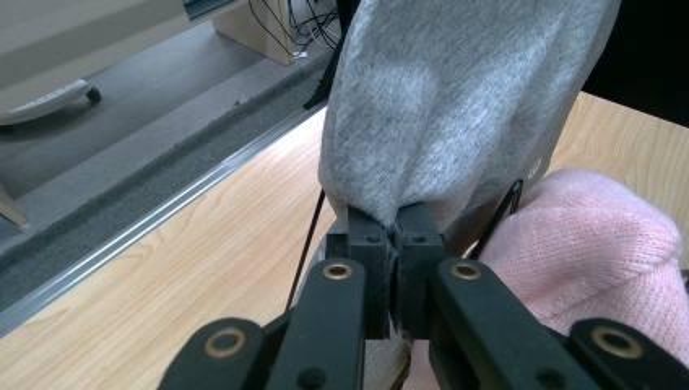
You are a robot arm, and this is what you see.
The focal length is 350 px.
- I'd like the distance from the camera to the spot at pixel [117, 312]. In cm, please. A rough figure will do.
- It's roughly 30 cm from the lens.
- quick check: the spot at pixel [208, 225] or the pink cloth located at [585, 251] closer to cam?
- It looks like the pink cloth located at [585, 251] is nearer.
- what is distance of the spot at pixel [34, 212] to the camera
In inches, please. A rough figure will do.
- 45 in, roughly.
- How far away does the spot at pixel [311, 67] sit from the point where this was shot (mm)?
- Maybe 1584 mm.
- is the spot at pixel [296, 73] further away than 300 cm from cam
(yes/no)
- no
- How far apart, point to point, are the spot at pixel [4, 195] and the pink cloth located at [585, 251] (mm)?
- Just about 1534 mm.
